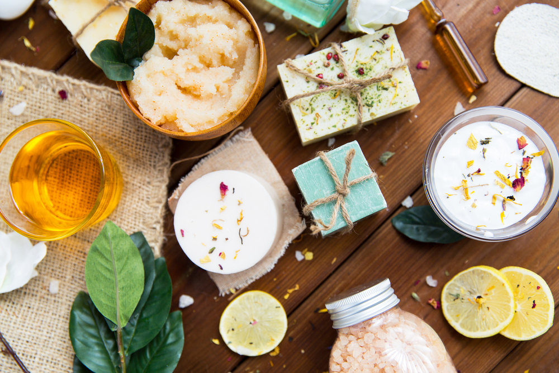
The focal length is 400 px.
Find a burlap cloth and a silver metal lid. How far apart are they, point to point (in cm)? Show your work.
Burlap cloth: at (264, 169), depth: about 33.4 cm
Silver metal lid: at (361, 303), depth: about 28.5 cm
Difference across the image: about 12.1 cm
Depth difference = 33.4 - 28.5 = 4.9 cm
Distance = sqrt(difference across the image^2 + depth difference^2) = sqrt(12.1^2 + 4.9^2) = 13.1 cm
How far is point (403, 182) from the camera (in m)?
0.332
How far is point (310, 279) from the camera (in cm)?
33.5
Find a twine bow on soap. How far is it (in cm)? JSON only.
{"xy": [343, 83], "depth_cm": 30.5}
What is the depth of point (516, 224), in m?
0.296
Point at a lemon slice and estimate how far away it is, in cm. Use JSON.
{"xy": [529, 305], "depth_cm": 31.3}
